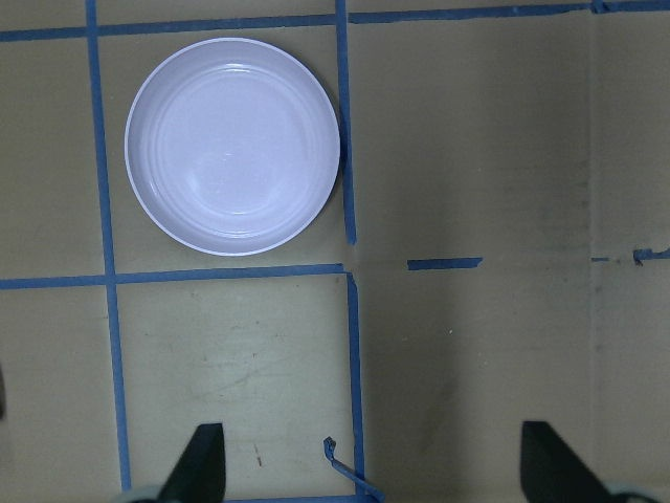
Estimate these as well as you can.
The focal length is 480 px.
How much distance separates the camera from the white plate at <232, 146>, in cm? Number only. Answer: 46.9
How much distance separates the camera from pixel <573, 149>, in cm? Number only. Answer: 47.1
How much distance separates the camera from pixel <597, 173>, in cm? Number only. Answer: 47.2
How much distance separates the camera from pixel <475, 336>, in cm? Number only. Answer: 48.5
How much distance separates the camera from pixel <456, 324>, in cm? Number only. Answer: 48.4
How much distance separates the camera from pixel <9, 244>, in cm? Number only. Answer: 48.0
